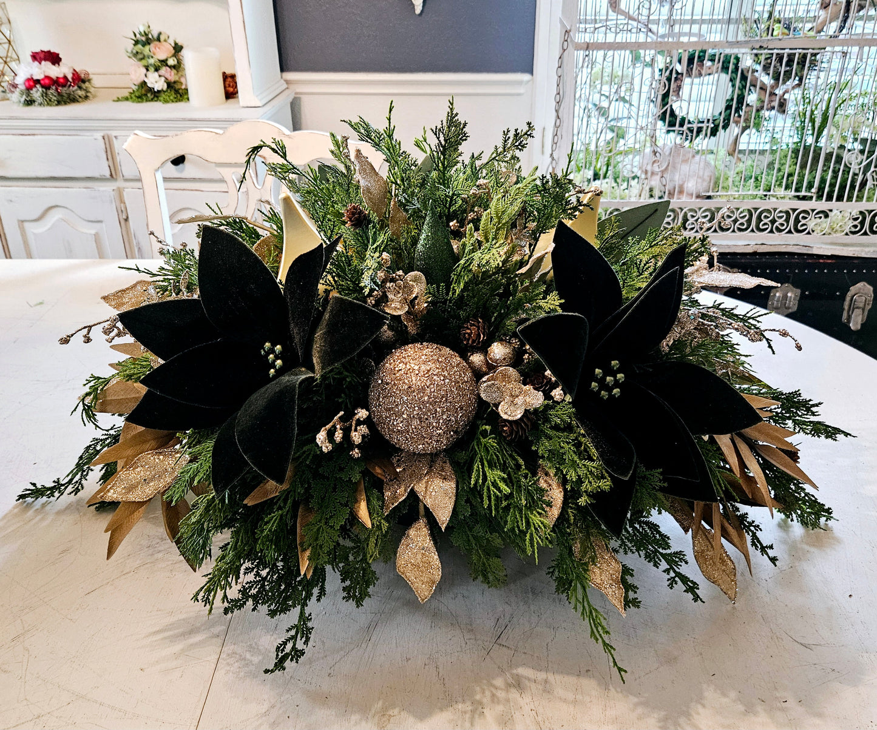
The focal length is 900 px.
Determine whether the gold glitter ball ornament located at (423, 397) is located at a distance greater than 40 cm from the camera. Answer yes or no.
yes
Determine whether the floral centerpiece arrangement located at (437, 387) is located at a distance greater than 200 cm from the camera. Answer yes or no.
no
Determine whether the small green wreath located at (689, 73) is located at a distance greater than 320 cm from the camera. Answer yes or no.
no
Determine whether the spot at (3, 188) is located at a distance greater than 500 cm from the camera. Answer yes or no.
no
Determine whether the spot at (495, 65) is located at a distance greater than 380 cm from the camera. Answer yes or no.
no
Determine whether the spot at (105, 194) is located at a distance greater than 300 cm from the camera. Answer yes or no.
no
